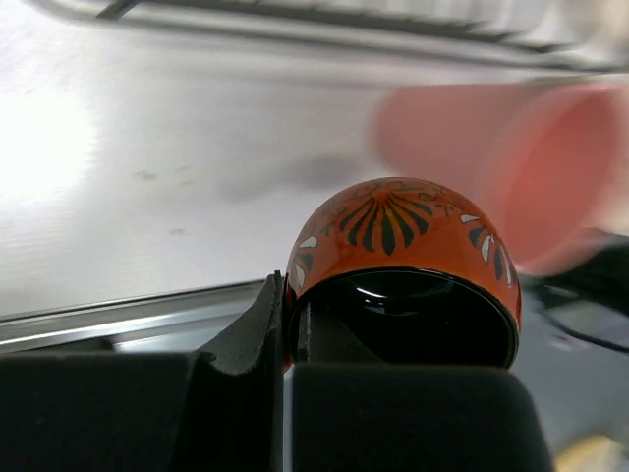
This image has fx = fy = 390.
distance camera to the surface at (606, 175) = 18.6cm.
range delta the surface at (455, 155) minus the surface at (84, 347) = -7.2cm.
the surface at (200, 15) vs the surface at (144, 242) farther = The surface at (144, 242).
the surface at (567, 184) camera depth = 20.0cm.
